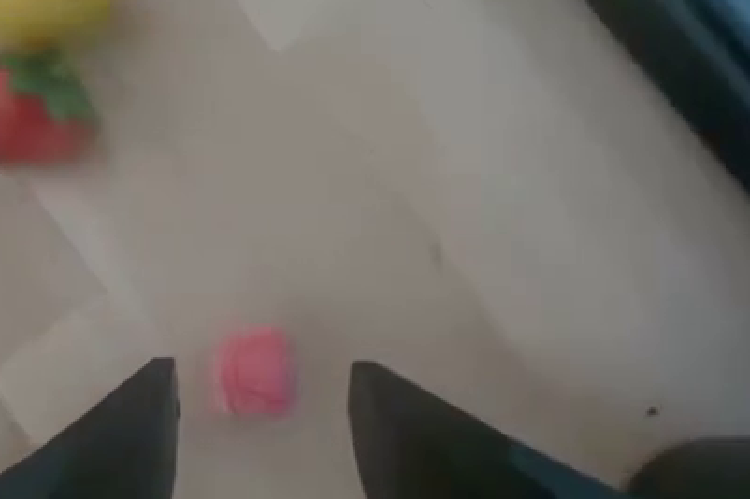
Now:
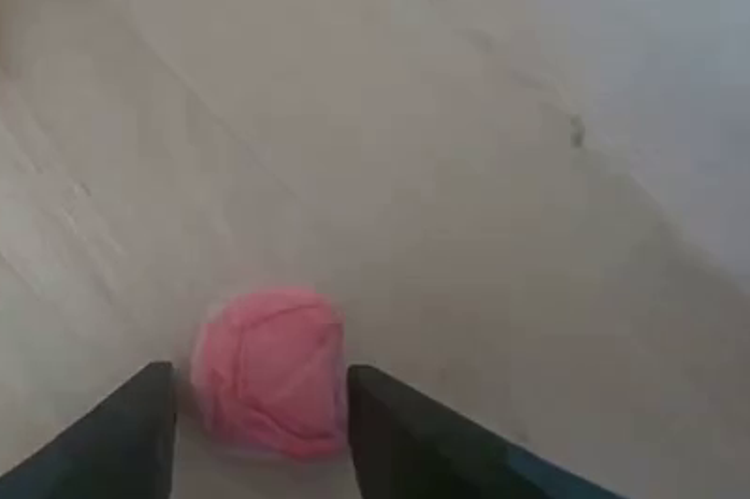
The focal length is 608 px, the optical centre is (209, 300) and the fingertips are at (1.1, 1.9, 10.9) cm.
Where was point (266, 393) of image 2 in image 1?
[252, 384]
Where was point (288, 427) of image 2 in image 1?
[265, 400]
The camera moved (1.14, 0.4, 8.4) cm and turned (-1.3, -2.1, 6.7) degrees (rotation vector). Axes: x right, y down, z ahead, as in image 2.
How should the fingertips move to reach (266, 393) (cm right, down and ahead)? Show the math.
In image 1: (252, 384)
Lens distortion: small
Corrected for the turn = (252, 384) rotated by (1.3, 2.1, -6.7) degrees = (283, 363)
Parallax in y = 363 - 393 = -30 px
Pixels from centre = 363 - 300 = 63 px
Depth = (focal length * move down - pixels from centre * move ahead) / parallax = (608 * 0.4 - 63 * 8.4) / (-30) = (243.2 - 529.2) / (-30) = -286 / (-30) = 9.5 cm
Right of the camera = (x - centre x) * depth / focal length = (266 - 209) * 9.5 / 608 = 0.9 cm
Down from the camera = (y - centre y) * depth / focal length = (393 - 300) * 9.5 / 608 = 1.5 cm
Offset = (right, down, depth) - fingertips = (0.9, 1.5, 9.5) - (1.1, 1.9, 10.9) = (-0.2, -0.4, -1.4) cm
Between the fingers? yes
